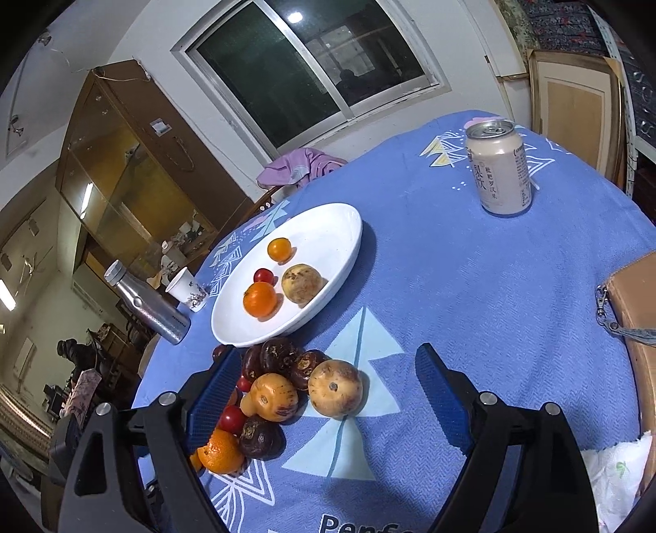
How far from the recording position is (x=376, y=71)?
39.96 inches

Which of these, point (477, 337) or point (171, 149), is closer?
point (477, 337)

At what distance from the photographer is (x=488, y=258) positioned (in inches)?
7.85

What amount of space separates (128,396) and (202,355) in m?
3.25

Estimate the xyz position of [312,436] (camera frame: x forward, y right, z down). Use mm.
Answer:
(181, -15, 131)

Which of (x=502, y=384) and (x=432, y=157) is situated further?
(x=432, y=157)

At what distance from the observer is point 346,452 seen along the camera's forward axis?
0.16 metres

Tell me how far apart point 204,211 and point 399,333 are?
4.254 ft

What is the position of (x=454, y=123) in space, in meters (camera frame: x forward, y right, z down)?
(0.407, 0.261, -0.326)

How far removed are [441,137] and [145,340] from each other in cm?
239.9

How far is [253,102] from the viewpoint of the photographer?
1.24 meters

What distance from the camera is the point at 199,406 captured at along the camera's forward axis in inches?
2.69

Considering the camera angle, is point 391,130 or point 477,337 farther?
point 391,130

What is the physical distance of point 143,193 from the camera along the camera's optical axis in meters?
1.29

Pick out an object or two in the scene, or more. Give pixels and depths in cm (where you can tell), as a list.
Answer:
- tan spotted fruit (335, 388): 17.3 cm
- white paper cup (187, 289): 47.2 cm
- drink can (500, 168): 17.8 cm
- white oval plate (328, 230): 38.0 cm
- silver bottle (148, 306): 40.9 cm
- brown pouch (634, 304)

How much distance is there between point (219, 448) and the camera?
0.18 meters

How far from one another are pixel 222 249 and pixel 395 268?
568 millimetres

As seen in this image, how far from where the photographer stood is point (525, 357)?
0.13m
